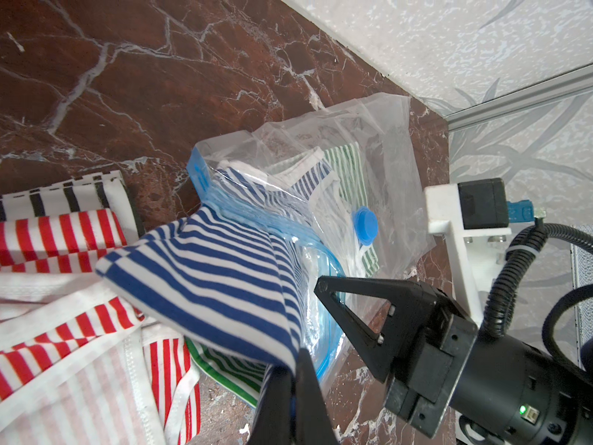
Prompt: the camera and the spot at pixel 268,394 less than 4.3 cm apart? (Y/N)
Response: N

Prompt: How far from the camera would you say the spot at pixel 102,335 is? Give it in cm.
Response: 14.5 cm

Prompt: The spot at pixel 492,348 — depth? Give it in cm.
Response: 15.4 cm

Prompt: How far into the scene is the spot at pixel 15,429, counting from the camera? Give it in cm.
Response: 13.2 cm

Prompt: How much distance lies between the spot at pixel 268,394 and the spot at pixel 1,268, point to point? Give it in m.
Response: 0.164 m

